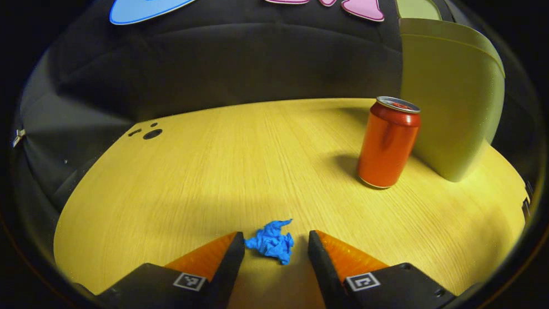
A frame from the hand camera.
The distance between the lens and point 231,288 is 80 mm.
Relative to the camera, point 356,217 sits at a depth of 162 mm.
Relative to the camera, point 290,129 sits at a depth of 353 mm.
In this image, the depth of point 276,264 is roughly 120 mm.
From point 247,91 to point 356,217 it is 426 mm.
